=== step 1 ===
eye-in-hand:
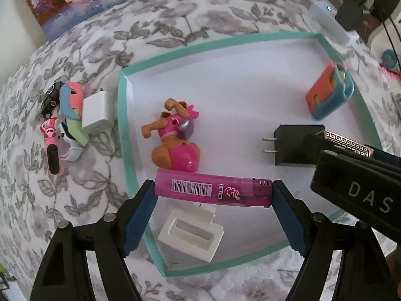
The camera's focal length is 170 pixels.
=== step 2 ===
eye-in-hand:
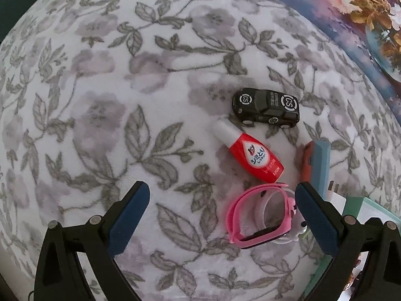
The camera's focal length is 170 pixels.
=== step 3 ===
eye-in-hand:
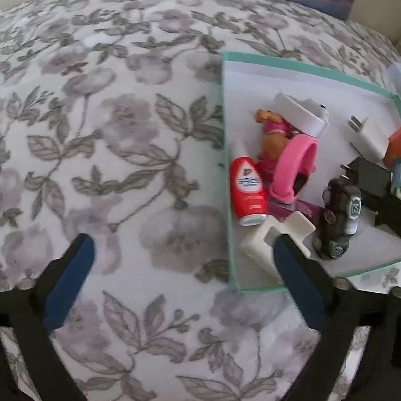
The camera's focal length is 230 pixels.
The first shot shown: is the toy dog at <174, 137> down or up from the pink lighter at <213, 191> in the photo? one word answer up
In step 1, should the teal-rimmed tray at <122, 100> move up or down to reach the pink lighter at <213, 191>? down
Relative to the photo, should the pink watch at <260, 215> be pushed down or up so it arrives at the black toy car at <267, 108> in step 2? up
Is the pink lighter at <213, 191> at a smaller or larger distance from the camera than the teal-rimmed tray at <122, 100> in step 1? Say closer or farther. closer
